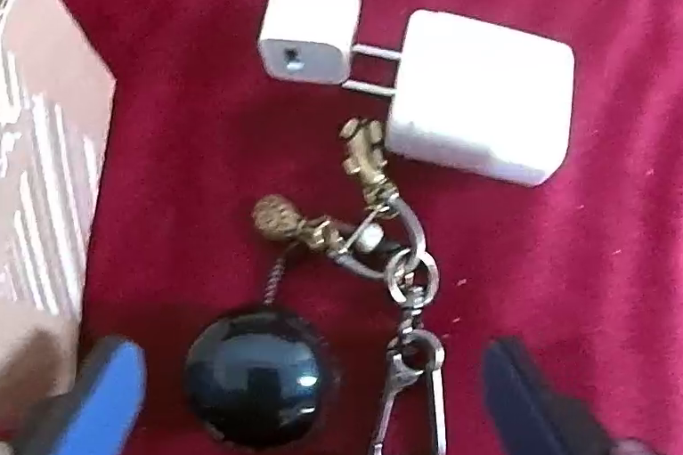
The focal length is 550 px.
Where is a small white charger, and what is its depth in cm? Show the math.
Location: (312, 20)
Endpoints: (266, 4), (359, 21)
Size in the image = √((359 − 266)² + (21 − 4)²) = 95 px
True size ≈ 2.9 cm
Distance from the camera = focal length × true size / size in the image = 550 × 2.9 / 95 = 16.8 cm
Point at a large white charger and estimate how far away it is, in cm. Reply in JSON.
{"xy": [480, 96], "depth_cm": 14.6}
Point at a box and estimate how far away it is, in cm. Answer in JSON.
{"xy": [29, 150], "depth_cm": 12.2}
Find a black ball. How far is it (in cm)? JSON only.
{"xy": [256, 385], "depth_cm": 11.7}
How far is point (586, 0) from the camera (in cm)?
18.3
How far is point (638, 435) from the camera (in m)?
0.139
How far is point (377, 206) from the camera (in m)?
0.157
